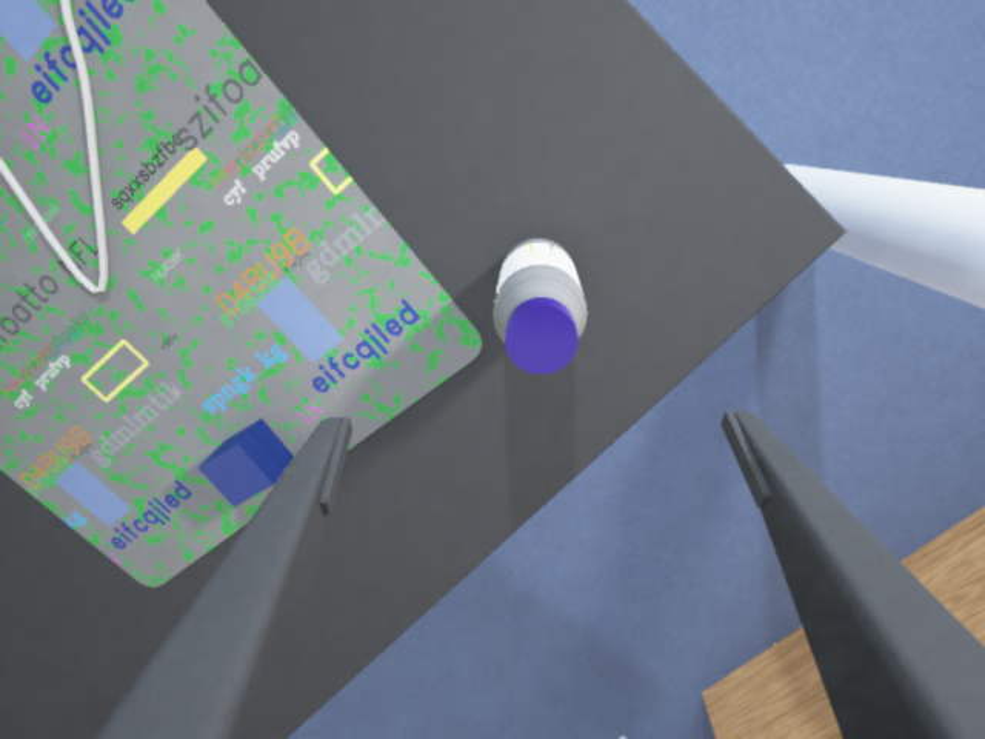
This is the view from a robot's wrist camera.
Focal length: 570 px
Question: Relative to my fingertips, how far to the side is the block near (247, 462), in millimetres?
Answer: Left by 164 millimetres.

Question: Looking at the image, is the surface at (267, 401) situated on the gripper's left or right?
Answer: Left.

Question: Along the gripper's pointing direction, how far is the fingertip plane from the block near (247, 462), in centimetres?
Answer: Approx. 14.4 centimetres.

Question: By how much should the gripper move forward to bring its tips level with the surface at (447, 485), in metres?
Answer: Approx. 0.160 metres.

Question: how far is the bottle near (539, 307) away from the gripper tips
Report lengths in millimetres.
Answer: Approx. 100 millimetres.

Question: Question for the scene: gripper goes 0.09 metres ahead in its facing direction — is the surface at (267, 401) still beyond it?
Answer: Yes.

